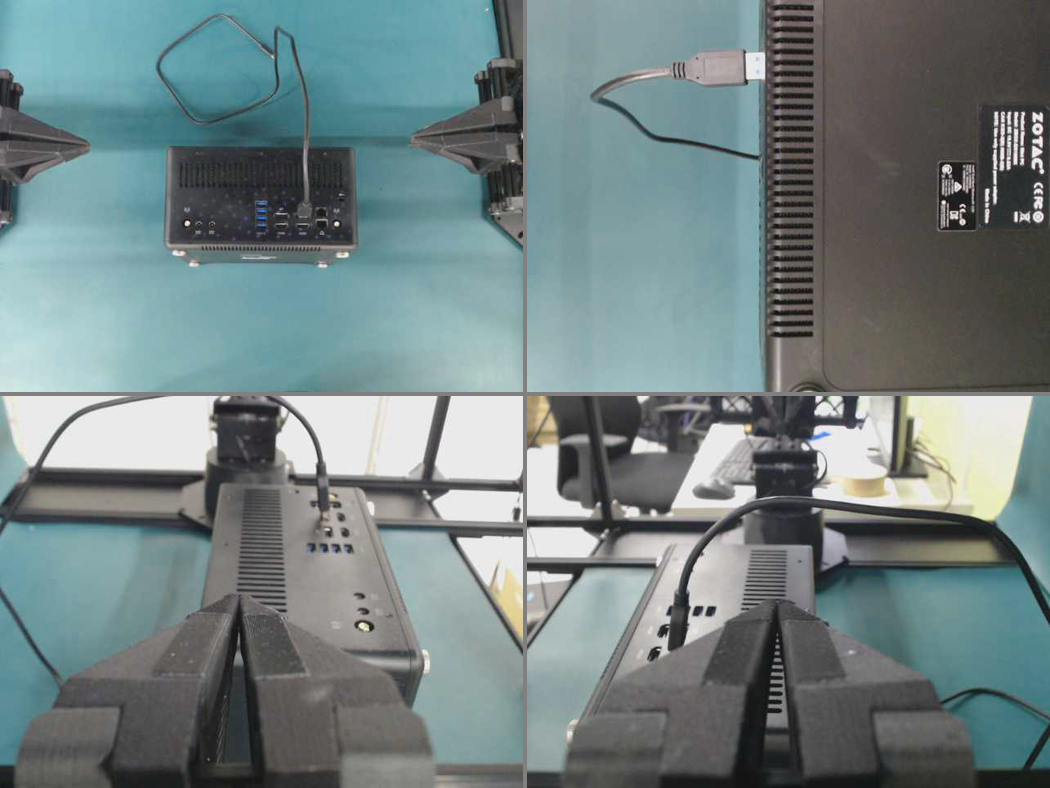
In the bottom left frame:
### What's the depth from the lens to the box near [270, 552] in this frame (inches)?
Close to 13.7in.

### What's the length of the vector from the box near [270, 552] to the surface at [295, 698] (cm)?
Somewhere around 28.7cm.

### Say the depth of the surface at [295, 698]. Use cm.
Its depth is about 6.3cm.

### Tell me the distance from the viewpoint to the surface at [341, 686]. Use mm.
Close to 65mm.

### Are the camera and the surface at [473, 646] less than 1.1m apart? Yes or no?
yes

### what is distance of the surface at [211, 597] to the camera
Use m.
About 0.305m.

